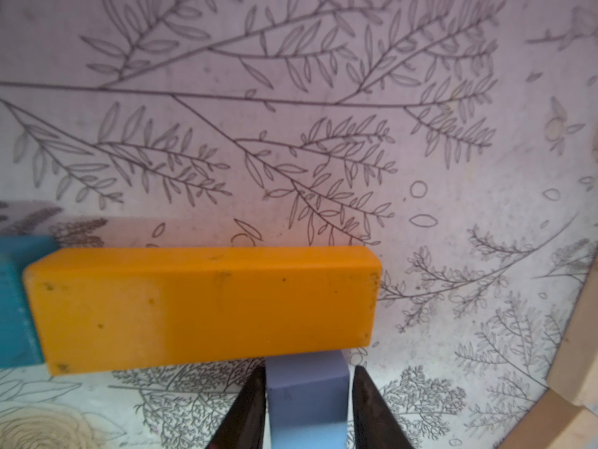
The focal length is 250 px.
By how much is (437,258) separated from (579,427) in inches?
4.49

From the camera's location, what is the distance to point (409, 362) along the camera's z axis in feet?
0.333

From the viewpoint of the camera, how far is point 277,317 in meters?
0.072

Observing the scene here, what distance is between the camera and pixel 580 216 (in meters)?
0.095

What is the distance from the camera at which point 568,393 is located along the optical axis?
4.19 inches

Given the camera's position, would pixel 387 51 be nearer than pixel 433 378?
Yes

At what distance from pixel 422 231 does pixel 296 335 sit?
0.054m

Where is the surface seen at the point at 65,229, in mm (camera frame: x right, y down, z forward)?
(-62, 1, 70)

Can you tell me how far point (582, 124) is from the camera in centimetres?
8.4

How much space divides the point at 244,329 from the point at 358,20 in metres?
0.084

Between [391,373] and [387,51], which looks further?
[391,373]

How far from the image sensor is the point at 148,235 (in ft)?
0.240

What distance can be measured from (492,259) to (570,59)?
66 millimetres

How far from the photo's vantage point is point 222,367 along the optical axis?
88 millimetres

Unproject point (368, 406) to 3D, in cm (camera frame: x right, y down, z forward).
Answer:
(2.0, 4.9, 6.9)

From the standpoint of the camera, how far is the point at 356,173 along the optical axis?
0.078 meters

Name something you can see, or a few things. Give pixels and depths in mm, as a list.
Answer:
- yellow-orange block [202,307]: 68 mm
- light blue block [307,404]: 79 mm

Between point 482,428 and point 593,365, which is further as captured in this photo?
point 482,428
